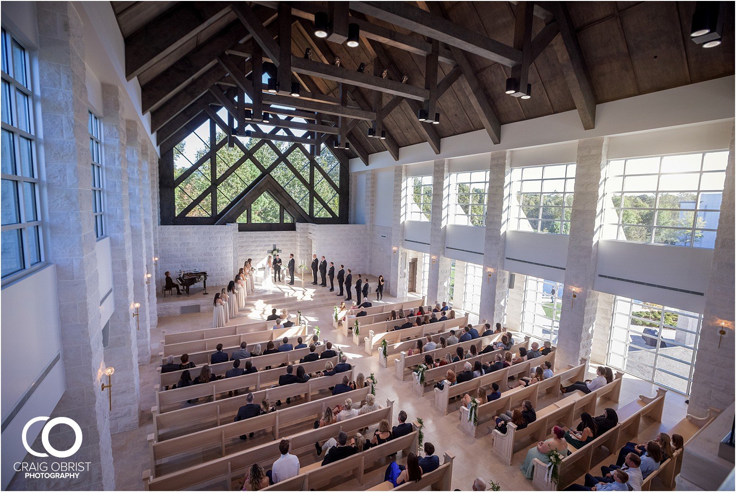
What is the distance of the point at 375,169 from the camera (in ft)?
63.4

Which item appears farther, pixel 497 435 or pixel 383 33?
pixel 383 33

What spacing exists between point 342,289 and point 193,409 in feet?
33.4

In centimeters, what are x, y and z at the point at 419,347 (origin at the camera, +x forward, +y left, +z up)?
(962, -146, -288)

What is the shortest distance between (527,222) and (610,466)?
8163 millimetres

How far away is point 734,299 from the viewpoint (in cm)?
692

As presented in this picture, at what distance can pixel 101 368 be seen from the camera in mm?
4809

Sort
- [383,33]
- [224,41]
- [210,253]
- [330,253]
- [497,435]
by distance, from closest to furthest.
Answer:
[497,435] < [383,33] < [224,41] < [210,253] < [330,253]

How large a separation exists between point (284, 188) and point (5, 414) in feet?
56.0

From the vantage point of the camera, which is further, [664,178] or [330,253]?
[330,253]

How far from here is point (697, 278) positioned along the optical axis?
7891 mm

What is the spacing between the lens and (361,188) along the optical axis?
2109 centimetres

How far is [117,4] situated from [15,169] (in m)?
3.70

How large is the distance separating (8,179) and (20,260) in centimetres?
78

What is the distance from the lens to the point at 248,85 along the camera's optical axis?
10.6 metres

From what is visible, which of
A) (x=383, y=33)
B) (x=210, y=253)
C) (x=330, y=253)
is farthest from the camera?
(x=330, y=253)

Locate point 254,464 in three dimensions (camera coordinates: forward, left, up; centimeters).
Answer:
(466, 156, -301)

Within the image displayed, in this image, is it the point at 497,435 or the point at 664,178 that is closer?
the point at 497,435

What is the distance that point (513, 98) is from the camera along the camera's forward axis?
10703mm

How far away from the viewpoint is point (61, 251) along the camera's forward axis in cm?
396

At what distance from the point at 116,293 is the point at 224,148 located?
12073mm

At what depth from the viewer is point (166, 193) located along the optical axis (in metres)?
16.2

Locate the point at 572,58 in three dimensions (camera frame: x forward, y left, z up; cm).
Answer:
(830, -501, 460)
